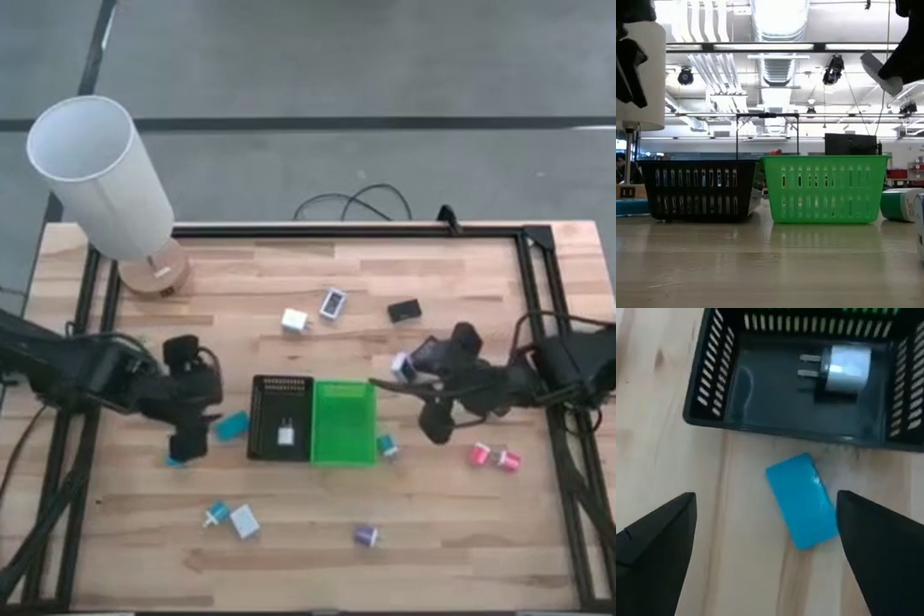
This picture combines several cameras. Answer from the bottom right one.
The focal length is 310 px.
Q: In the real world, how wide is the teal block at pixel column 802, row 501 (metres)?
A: 0.035 metres
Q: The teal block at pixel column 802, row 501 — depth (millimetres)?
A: 215 millimetres
